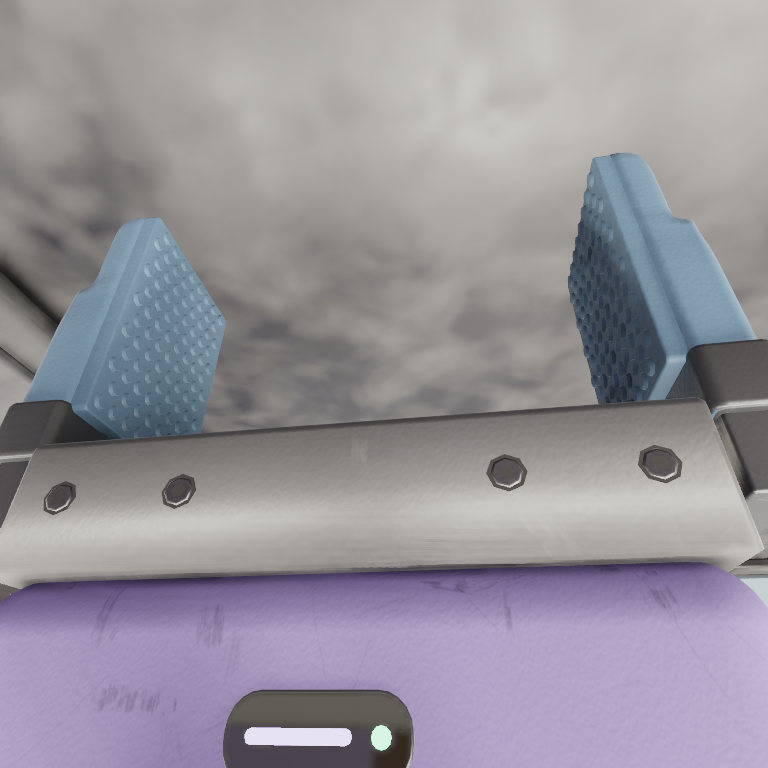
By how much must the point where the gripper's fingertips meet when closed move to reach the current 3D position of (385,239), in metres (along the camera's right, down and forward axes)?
(0.002, -0.032, 0.101)

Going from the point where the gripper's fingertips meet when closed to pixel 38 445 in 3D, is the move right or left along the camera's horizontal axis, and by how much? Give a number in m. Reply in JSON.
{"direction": "left", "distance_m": 0.055}

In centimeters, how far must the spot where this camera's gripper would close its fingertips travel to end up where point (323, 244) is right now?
11.1

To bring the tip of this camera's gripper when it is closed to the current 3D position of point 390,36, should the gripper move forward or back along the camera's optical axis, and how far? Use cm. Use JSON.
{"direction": "forward", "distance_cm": 3.4}

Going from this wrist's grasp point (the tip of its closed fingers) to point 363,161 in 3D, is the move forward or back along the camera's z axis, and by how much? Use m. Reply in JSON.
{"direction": "forward", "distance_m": 0.070}

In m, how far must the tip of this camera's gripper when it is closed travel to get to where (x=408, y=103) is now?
0.08

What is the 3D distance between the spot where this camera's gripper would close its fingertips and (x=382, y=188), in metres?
0.09

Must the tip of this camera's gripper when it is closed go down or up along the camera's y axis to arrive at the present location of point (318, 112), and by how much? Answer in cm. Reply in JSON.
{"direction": "up", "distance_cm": 6.3}

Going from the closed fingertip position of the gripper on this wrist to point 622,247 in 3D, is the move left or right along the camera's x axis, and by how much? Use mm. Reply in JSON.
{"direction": "right", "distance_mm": 44}

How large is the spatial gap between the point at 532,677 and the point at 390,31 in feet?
0.58

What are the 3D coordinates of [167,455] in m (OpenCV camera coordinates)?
(-0.031, 0.010, 0.073)

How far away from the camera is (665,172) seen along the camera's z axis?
0.20 m

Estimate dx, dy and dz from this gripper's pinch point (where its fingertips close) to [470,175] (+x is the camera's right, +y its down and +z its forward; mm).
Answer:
(35, -49, 74)

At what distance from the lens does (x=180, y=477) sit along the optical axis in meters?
0.07

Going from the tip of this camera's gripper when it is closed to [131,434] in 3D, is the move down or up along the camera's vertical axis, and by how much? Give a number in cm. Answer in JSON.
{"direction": "down", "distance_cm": 4.2}

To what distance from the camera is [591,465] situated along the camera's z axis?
0.203ft

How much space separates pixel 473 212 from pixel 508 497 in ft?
0.58

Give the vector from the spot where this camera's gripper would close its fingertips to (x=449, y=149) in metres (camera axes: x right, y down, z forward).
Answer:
(0.026, -0.055, 0.065)

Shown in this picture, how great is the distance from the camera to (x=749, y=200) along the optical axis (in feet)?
0.69
